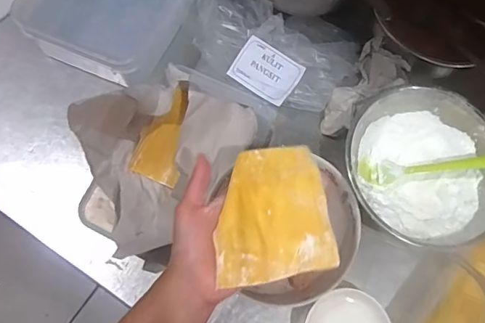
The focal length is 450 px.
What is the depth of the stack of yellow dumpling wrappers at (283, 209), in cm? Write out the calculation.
Endpoints: (274, 147), (274, 283)
True span ≈ 12.5 cm
Apparent span = 283 - 147 = 136 px
Distance = focal length · true span / apparent span = 450 · 12.5 / 136 = 41.4 cm
